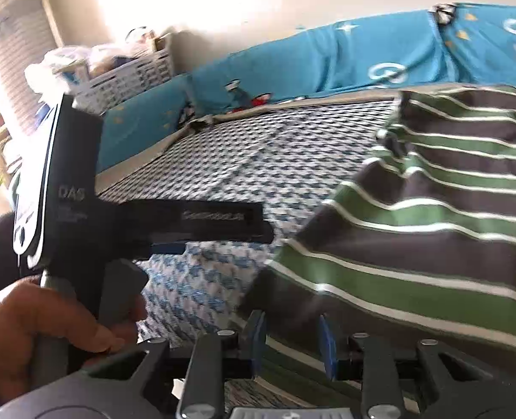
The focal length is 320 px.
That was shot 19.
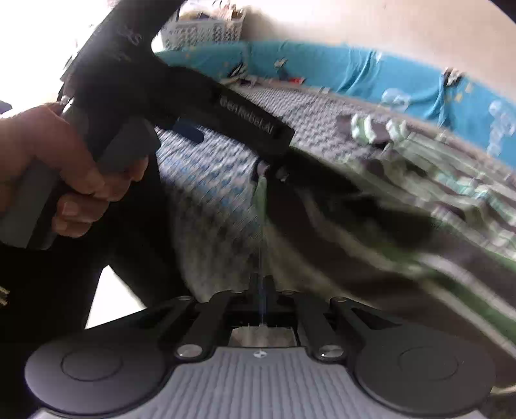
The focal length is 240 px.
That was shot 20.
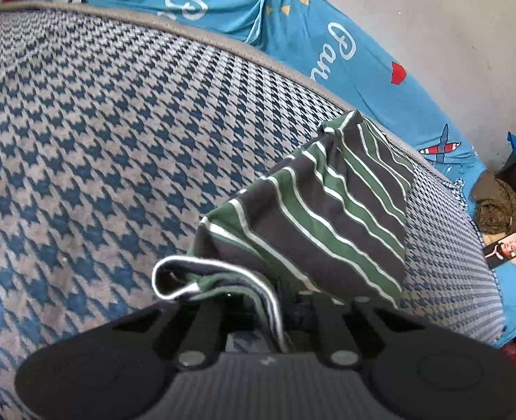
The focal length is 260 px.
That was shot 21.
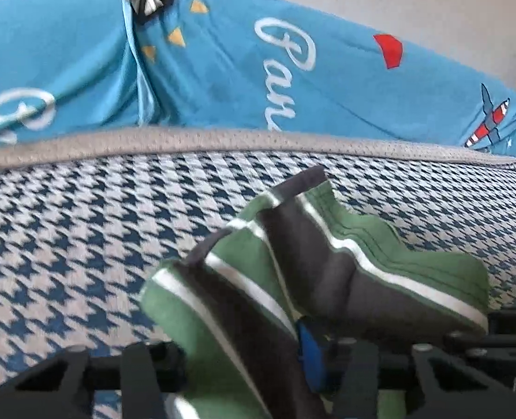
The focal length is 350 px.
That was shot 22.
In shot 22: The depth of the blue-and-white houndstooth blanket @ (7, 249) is 19.2 centimetres.
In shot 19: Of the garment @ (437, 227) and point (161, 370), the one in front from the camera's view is point (161, 370).
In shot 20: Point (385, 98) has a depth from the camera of 50.6 centimetres.
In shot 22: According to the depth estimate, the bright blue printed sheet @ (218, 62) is 34.9 centimetres from the camera.
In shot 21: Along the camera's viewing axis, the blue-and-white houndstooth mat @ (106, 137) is 17.7 centimetres out.
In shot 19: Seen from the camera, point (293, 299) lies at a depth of 20.1 centimetres.
